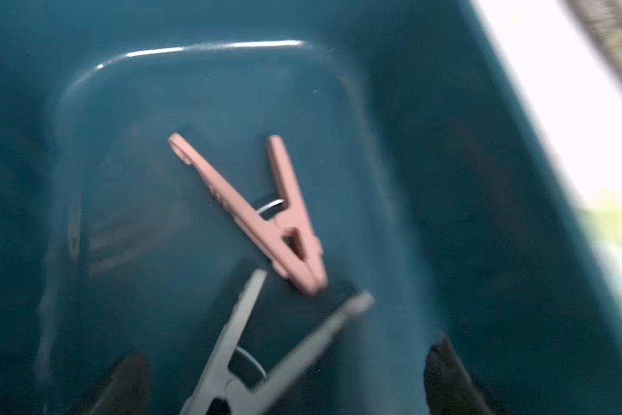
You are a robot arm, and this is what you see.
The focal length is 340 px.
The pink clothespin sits 35mm from the gripper's fingertips.
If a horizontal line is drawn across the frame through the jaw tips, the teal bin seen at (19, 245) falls above it.
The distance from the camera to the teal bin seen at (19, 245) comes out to 112mm.
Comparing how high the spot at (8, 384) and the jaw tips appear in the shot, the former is lower.
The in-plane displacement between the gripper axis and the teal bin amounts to 85mm to the left and 14mm up.
